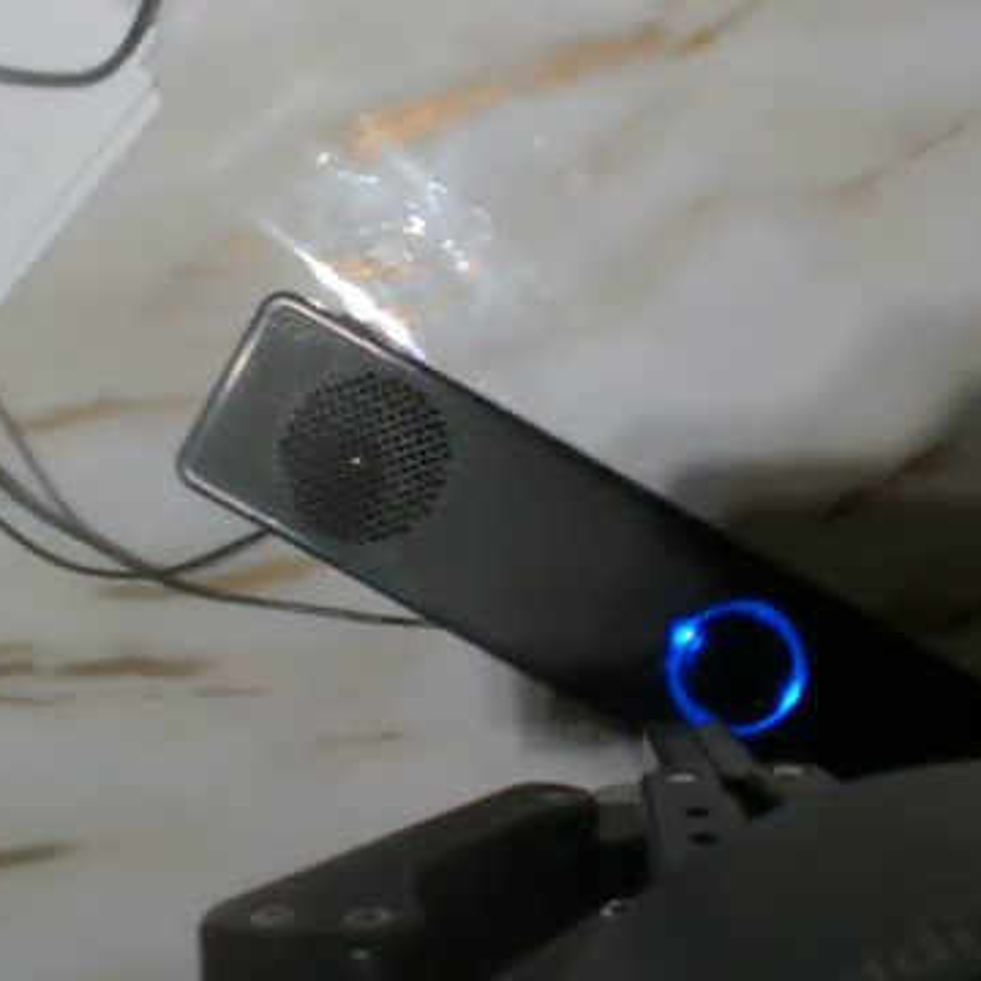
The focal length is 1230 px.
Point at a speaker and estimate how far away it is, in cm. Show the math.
Pixel: (344, 445)
Endpoints: (590, 703), (694, 518)
Apparent size = √((694 - 590)² + (703 - 518)²) = 212 px
True size ≈ 5.8 cm
Depth = focal length · true size / apparent size = 1230 · 5.8 / 212 = 33.7 cm
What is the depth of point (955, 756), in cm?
33.3
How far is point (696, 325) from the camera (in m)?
0.38
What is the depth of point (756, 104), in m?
0.37
